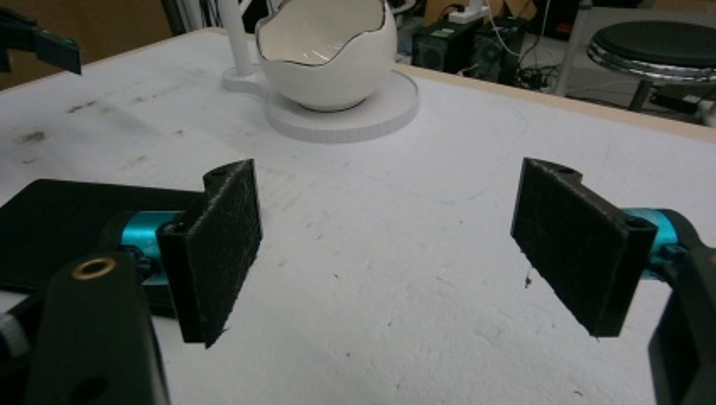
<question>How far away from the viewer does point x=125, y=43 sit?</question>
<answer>~1615 mm</answer>
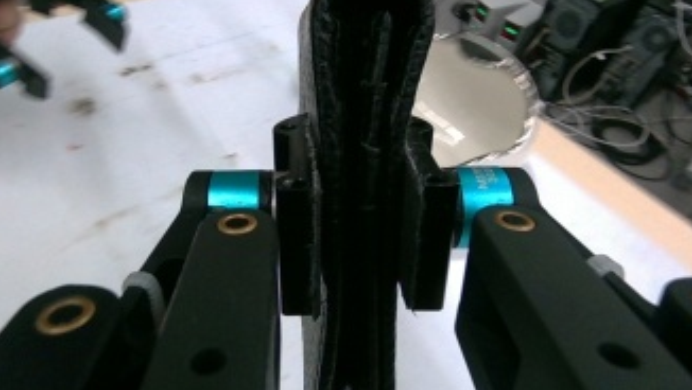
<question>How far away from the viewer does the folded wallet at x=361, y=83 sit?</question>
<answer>~90 mm</answer>
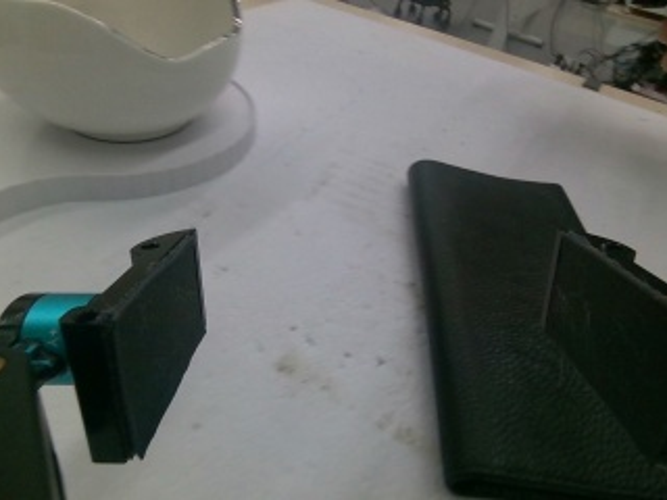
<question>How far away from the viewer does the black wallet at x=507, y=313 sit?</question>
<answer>~192 mm</answer>
